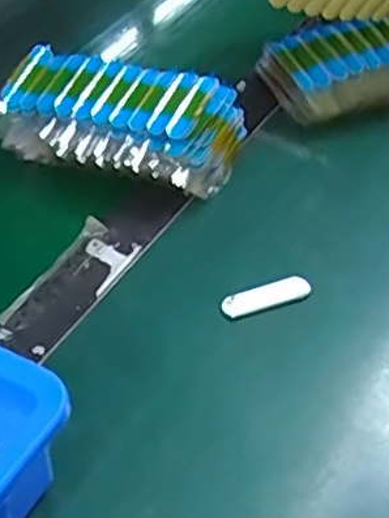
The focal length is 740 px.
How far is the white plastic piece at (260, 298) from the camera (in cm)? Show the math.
Edges: (220, 311), (310, 284)
Physical span ≈ 6.1 cm
Span in the image = √((310 - 220)² + (311 - 284)²) = 94 px
Distance from the camera = focal length × physical span / span in the image = 740 × 6.1 / 94 = 48.0 cm
